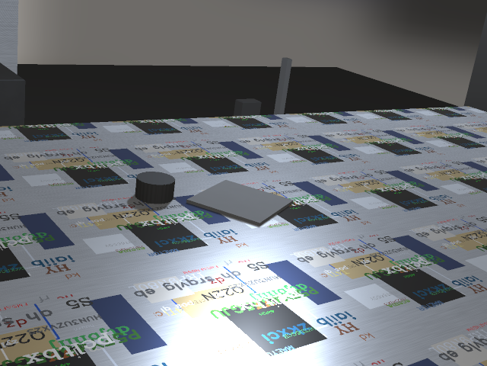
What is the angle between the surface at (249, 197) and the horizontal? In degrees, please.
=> 0
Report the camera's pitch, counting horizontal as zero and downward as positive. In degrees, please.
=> 19
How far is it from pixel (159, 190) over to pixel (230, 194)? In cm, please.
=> 8.8
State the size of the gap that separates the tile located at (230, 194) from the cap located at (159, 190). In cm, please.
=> 1.5
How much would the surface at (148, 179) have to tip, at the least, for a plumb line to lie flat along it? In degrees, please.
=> 88
